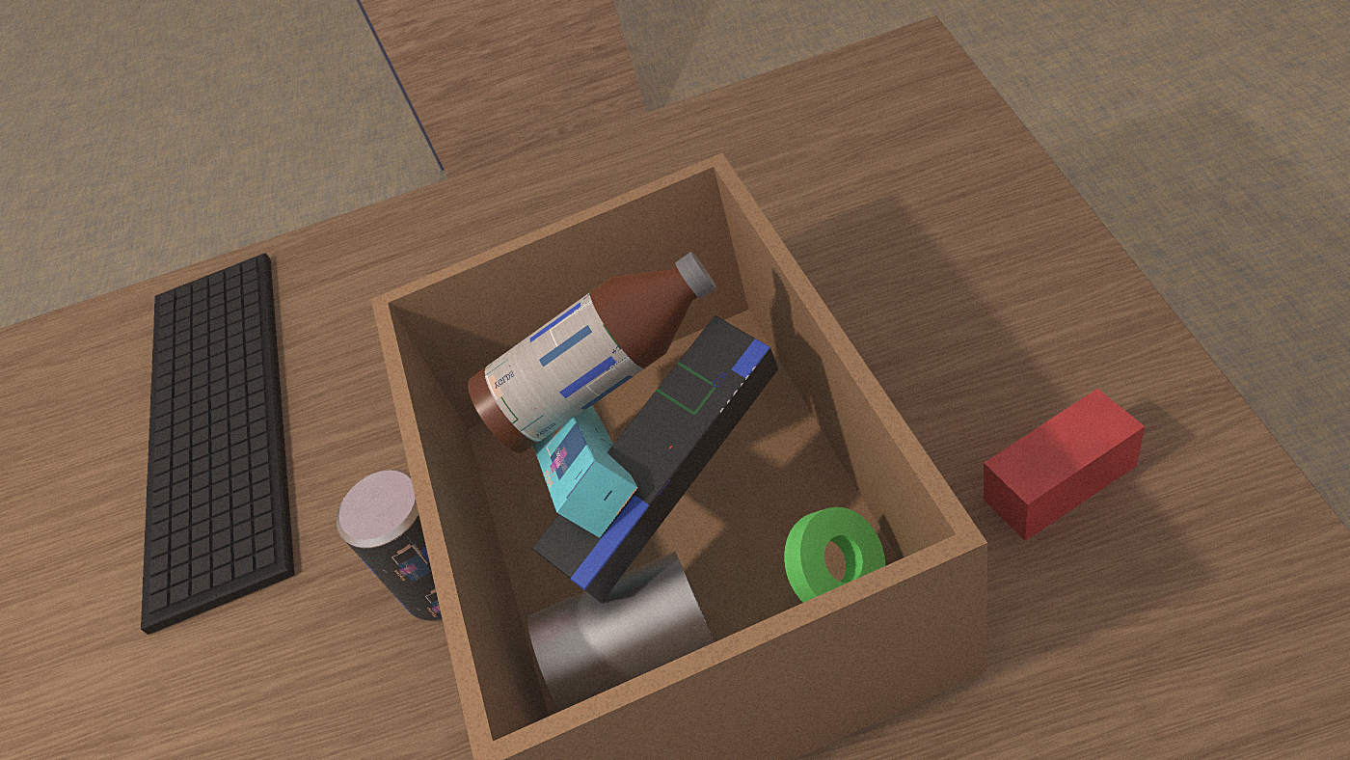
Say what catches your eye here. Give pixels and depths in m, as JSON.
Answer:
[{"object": "mug", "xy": [617, 632], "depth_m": 0.669}]

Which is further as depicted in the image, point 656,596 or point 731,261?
point 731,261

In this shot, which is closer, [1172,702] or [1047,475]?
[1172,702]

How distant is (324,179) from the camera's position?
7.952 ft

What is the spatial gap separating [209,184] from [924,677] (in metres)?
2.35

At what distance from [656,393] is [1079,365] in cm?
36.2

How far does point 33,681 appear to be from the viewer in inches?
34.06

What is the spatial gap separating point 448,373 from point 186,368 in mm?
347

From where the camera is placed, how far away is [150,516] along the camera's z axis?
0.94 metres

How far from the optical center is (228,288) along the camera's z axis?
43.96 inches

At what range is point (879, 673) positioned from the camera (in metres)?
0.64

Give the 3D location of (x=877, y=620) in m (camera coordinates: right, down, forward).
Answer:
(0.114, 0.136, 0.586)

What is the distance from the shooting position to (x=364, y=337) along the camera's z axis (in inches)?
41.11

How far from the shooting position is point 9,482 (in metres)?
1.02

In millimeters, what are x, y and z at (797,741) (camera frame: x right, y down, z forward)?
(79, 232, 667)

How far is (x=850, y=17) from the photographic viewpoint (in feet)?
7.76

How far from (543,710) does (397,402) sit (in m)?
0.24

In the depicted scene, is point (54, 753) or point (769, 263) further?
point (54, 753)
